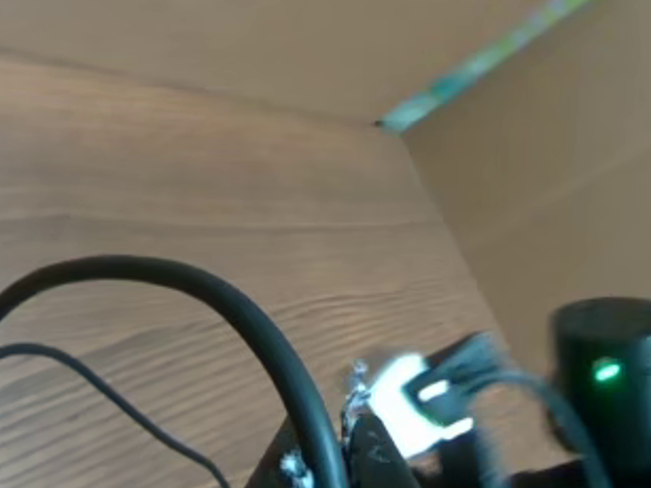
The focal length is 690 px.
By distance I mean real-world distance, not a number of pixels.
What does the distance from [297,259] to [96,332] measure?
26.5cm

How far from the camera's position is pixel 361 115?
3.244 ft

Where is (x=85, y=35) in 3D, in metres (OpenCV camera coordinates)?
(-0.207, -0.181, 0.589)

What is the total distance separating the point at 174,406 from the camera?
1.704 feet

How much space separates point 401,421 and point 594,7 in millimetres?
823

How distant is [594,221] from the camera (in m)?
0.93

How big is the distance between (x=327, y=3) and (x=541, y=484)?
529 mm

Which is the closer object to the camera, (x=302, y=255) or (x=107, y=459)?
(x=107, y=459)

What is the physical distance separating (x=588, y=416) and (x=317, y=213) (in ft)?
1.71

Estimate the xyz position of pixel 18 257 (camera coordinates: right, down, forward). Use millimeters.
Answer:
(-212, 9, 481)

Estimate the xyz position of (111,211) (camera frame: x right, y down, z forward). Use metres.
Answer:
(-0.174, -0.027, 0.564)

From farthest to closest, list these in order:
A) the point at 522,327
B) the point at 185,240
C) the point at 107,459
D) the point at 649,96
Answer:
1. the point at 522,327
2. the point at 649,96
3. the point at 185,240
4. the point at 107,459

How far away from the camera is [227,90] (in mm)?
772

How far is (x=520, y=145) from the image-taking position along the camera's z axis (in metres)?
0.98

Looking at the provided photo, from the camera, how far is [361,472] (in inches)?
2.94

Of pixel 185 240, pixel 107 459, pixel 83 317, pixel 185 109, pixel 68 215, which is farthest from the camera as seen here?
pixel 185 109

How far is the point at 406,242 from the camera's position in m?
0.92

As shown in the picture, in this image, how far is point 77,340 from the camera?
0.48 meters

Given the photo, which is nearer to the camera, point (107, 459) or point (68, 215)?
point (107, 459)

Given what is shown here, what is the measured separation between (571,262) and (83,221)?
26.25 inches

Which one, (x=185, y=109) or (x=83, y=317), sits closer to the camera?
(x=83, y=317)

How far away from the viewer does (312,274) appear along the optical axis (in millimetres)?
730

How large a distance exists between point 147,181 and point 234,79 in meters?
0.20
